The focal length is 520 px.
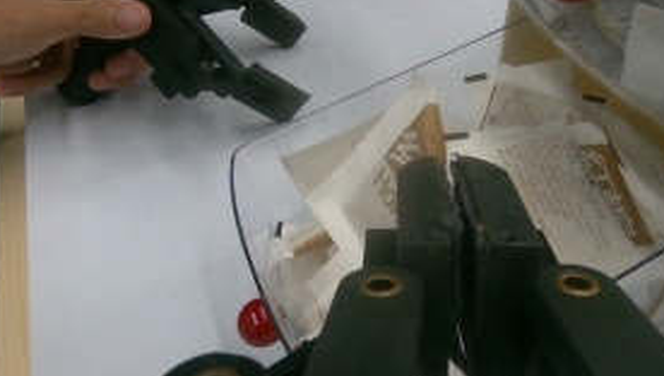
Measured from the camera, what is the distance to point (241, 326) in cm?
18.9

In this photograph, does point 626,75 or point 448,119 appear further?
point 448,119

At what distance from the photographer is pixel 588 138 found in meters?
0.19

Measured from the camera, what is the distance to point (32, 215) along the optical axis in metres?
0.28

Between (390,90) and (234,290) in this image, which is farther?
(234,290)

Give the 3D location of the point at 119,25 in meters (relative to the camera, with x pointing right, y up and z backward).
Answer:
(-0.099, 0.077, -0.256)

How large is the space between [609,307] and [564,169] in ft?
0.40

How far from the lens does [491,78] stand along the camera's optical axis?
220 mm

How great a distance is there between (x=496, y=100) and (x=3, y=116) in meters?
0.30

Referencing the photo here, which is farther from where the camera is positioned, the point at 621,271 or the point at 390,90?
the point at 390,90

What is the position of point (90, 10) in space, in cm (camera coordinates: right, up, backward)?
(-11.2, 8.3, -25.6)

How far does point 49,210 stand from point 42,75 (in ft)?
0.26

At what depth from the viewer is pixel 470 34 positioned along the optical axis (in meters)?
0.37

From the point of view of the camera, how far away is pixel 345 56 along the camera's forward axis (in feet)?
1.18

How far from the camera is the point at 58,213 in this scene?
10.94 inches

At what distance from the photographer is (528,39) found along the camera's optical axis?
0.22 metres

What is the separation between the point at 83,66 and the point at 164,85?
53 millimetres
